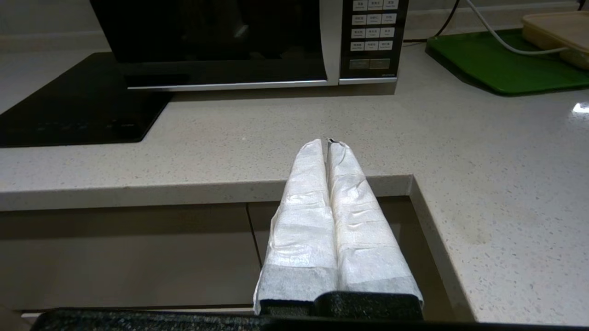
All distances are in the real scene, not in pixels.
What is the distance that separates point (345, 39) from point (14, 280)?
0.764 meters

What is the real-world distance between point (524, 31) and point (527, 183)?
53.8 cm

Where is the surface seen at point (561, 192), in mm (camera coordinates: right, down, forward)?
(306, 29, 335)

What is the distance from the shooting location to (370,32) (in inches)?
17.72

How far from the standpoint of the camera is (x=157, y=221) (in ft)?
1.512

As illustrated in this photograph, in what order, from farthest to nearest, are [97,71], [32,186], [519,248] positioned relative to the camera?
[97,71]
[32,186]
[519,248]

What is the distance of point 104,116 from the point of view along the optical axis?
1.726ft

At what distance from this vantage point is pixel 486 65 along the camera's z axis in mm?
587

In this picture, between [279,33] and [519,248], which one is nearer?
[519,248]

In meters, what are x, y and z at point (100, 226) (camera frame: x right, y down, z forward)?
(-0.314, 0.095, 0.474)

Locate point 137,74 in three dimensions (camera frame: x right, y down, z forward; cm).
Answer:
(-27.2, -16.1, 50.8)

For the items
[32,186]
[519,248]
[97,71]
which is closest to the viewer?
[519,248]

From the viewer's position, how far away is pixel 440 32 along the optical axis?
0.774 metres

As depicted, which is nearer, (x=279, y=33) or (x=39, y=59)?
(x=279, y=33)

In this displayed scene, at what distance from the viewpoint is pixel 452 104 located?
49.2 centimetres

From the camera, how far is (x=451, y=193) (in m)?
0.345

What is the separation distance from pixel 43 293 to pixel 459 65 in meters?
0.966

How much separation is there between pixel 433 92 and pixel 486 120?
10.7 cm

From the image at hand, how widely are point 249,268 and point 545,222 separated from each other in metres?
0.442

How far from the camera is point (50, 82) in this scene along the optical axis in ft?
2.187

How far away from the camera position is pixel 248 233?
0.477 meters

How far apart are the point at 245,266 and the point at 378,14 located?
472mm
